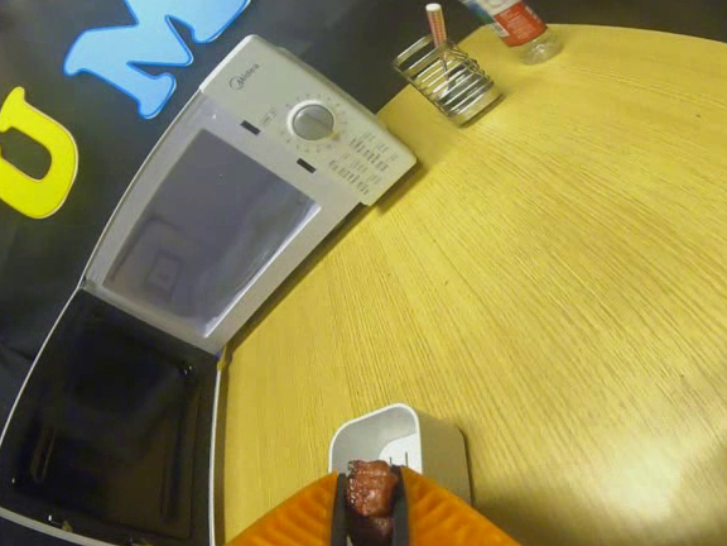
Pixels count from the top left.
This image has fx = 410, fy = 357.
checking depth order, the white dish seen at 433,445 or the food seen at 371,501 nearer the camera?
Closer: the food
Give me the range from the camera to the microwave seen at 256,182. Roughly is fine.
Depth: 41 cm.
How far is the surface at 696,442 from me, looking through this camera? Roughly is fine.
It's 11 cm away.
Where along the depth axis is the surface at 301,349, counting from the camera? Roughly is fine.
The surface at 301,349 sits about 40 cm away.
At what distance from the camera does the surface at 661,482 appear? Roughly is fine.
The camera is 11 cm from the surface at 661,482.
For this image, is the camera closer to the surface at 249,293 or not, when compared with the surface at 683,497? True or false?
false
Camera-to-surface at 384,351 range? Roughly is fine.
Roughly 30 cm.
